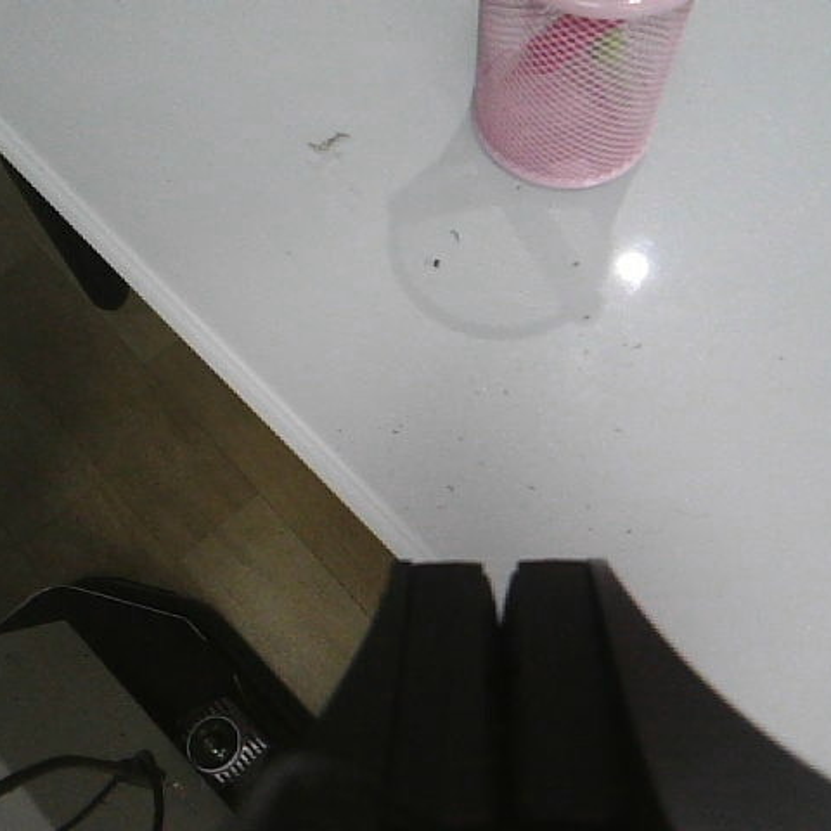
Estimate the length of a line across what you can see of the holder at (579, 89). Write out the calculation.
Real span: about 7.8 cm
Edge pixels: (473, 94), (662, 94)
Span in pixels = 662 - 473 = 189 px
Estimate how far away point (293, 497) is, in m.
1.11
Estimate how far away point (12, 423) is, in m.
1.14
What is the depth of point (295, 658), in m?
1.04
